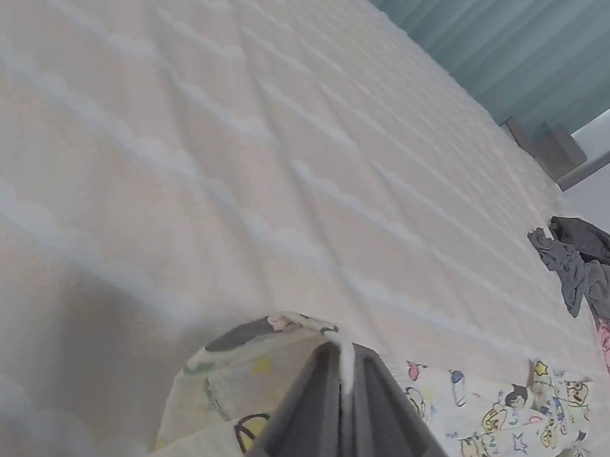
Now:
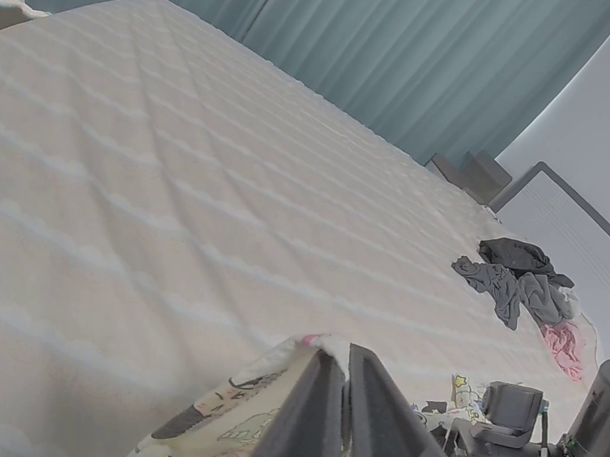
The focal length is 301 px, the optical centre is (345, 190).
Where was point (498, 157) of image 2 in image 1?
[575, 134]
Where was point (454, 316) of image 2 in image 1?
[529, 290]
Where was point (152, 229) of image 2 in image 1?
[234, 130]
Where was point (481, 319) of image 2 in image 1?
[551, 299]
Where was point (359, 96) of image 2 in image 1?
[445, 38]
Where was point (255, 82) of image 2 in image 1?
[343, 4]
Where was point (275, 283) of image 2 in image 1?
[369, 218]
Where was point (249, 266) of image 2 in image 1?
[343, 193]
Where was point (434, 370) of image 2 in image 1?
[512, 346]
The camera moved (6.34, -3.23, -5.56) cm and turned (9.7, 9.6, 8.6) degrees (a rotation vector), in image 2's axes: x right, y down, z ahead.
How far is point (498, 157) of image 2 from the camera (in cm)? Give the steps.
In image 1: (575, 134)
Lens distortion: too large to triangulate
Estimated depth ≈ 190.8 cm
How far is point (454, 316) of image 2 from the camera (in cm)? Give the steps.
In image 1: (529, 290)
Lens distortion: too large to triangulate
Estimated depth ≈ 54.2 cm
